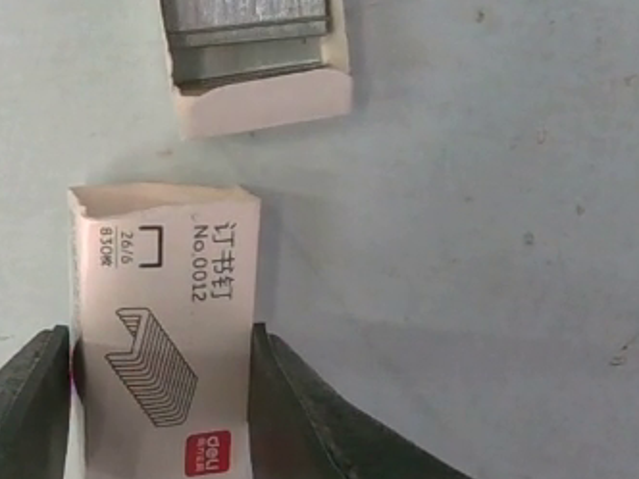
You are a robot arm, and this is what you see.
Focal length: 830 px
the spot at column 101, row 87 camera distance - 0.14m
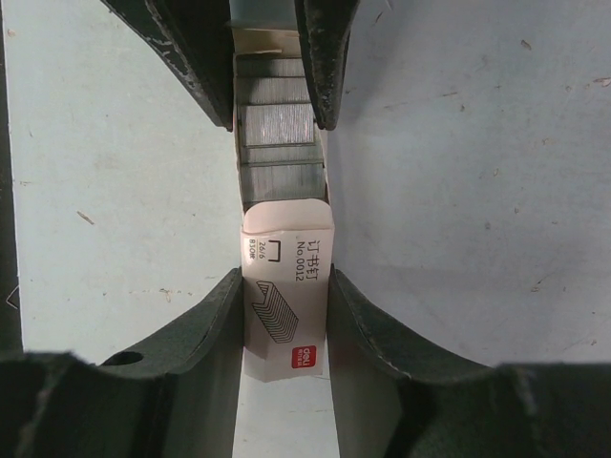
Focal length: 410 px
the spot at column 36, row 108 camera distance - 0.13m
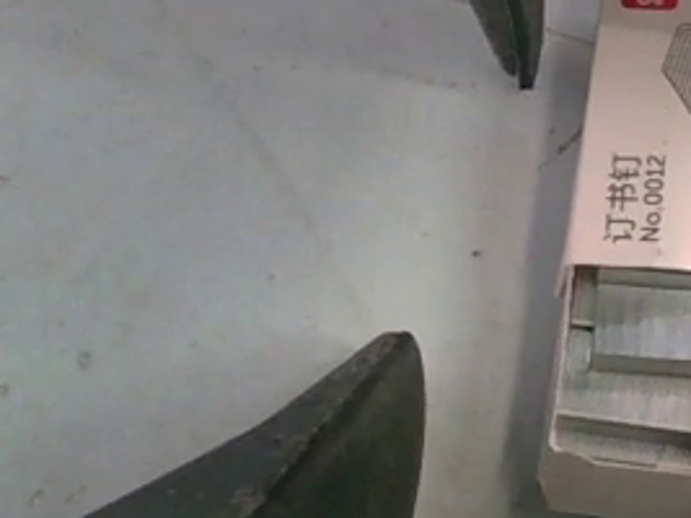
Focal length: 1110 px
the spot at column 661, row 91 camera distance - 0.15m
